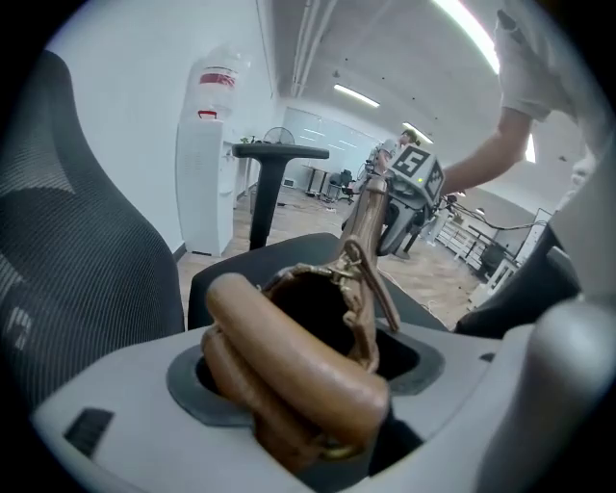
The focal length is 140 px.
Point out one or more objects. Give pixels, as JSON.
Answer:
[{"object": "water dispenser", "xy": [207, 164]}]

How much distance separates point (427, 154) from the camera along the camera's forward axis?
16.4cm

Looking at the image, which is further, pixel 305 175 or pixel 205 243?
pixel 305 175

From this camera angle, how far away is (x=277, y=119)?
10.163 feet

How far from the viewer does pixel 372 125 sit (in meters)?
3.69

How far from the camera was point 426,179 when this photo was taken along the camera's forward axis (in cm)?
16.7

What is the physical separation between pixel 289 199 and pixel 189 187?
7.602 ft

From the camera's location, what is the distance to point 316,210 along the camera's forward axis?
2710 mm

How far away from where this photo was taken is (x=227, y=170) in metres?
0.78

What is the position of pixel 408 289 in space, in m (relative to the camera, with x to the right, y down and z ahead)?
(0.967, 0.423, 1.251)

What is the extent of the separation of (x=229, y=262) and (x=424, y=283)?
1914mm

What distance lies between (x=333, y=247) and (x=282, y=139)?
3.54 meters

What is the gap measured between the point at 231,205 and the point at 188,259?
19.75 inches

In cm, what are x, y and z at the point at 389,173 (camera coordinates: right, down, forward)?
(14.3, -13.3, 23.1)

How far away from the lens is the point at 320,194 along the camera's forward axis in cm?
394.2

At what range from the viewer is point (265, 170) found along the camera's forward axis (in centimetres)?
30.2

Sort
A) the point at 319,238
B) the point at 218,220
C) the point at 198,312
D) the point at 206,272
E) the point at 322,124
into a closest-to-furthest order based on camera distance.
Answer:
1. the point at 198,312
2. the point at 206,272
3. the point at 319,238
4. the point at 218,220
5. the point at 322,124

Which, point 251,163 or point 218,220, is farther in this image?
point 251,163
